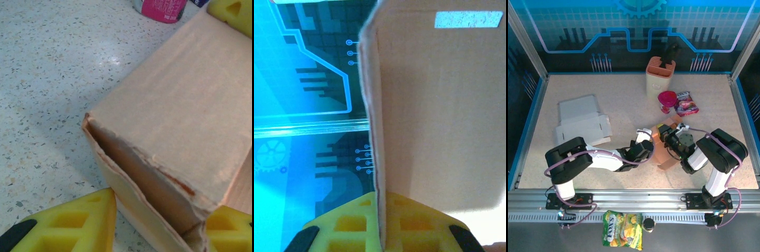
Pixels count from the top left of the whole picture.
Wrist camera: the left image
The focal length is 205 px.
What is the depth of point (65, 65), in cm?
20.0
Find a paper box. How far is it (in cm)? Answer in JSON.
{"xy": [192, 105], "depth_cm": 6.0}
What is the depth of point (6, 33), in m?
0.220
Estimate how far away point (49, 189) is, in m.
0.140
